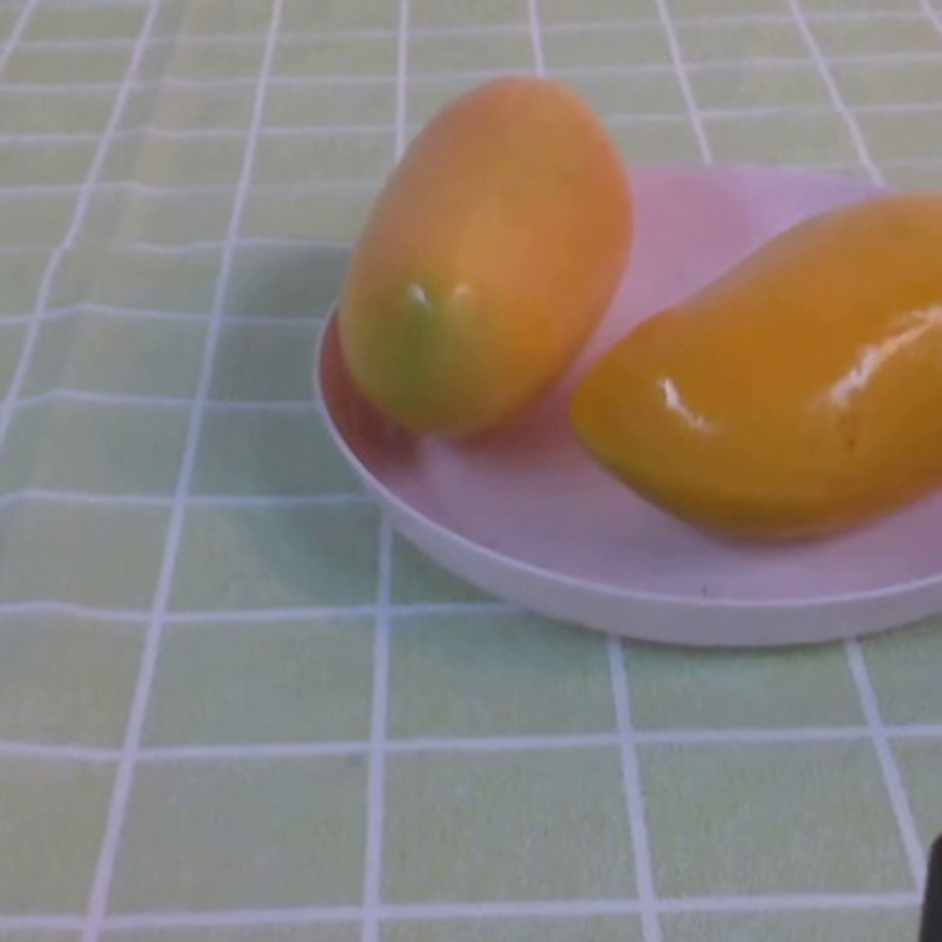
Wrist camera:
Question: From the pink plate at (508, 508) to the yellow-orange fruit at (491, 249): what is the 3D move in camera-relative left/right, up/down and forward/back? Give it in centimeters.
Answer: left: 0.4 cm, then up: 5.3 cm, then back: 2.3 cm

Question: Is the yellow-orange fruit at (491, 249) too wide for the jaws at an opening of 3 cm? Reply YES or NO.
Answer: YES

